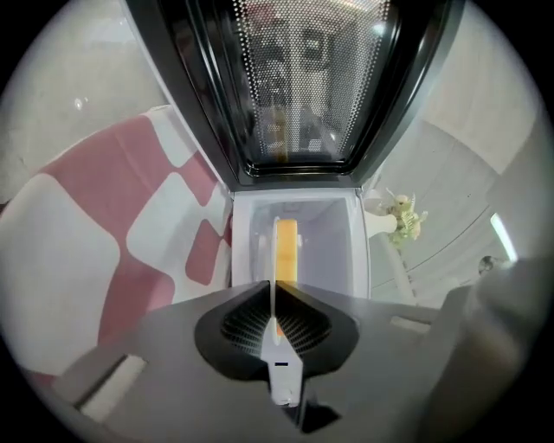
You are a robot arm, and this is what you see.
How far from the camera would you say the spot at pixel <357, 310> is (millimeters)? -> 51 millimeters.
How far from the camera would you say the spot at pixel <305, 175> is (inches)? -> 7.2 inches.
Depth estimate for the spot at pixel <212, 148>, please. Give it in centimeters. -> 13.0 centimeters.
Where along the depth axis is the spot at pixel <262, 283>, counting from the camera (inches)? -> 4.1 inches.
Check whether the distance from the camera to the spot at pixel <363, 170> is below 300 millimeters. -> Yep.
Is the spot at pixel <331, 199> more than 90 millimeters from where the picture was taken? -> Yep.
